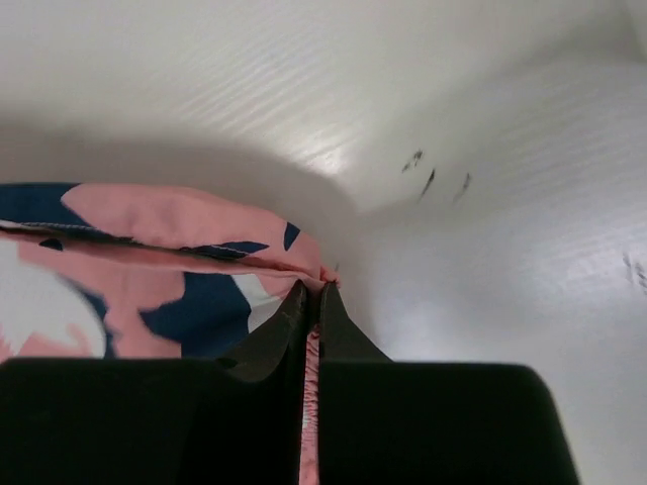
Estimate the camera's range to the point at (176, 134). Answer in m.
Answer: 0.174m
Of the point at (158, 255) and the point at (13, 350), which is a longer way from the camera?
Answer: the point at (13, 350)
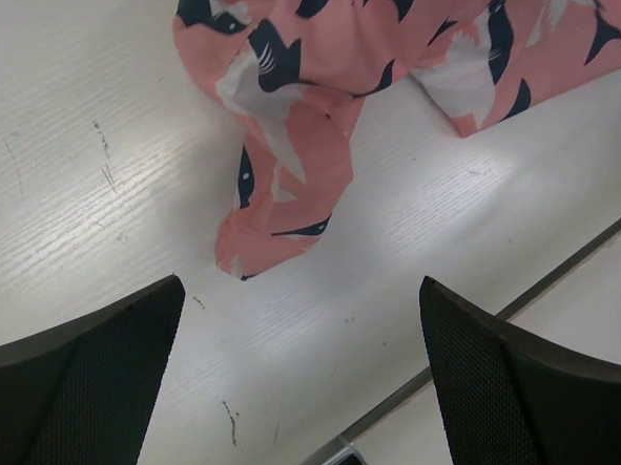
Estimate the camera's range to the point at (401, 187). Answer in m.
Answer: 0.329m
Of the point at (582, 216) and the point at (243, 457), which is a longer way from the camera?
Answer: the point at (582, 216)
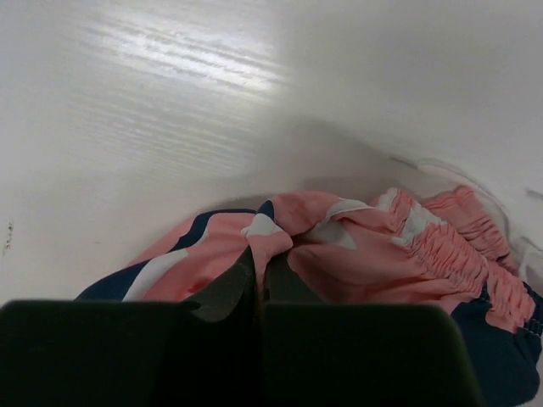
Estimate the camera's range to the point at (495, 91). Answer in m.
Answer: 0.151m
